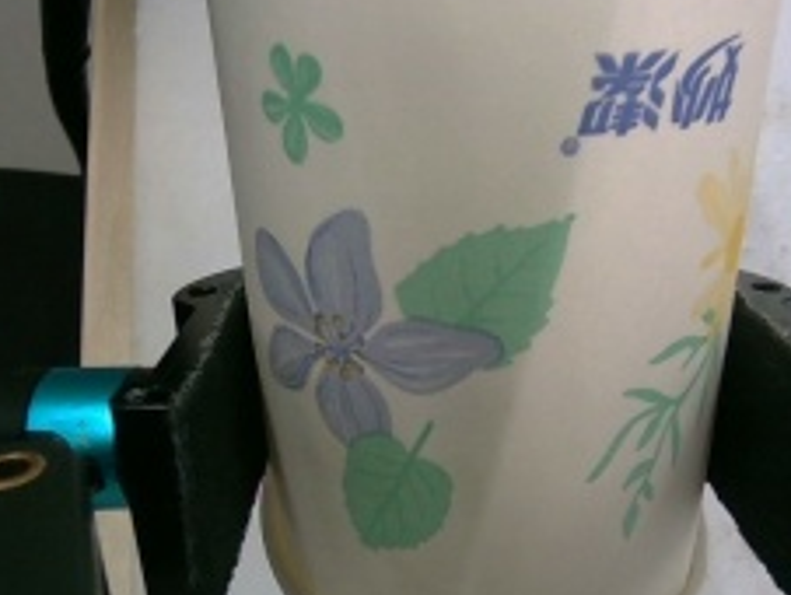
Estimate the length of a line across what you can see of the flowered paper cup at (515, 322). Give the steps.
Real size ≈ 5.4 cm
Opposite edges: (253, 322), (726, 322)
Apparent size = 726 - 253 = 473 px
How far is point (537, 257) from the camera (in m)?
0.07
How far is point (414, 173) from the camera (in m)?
0.07
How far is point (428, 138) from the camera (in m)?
0.07
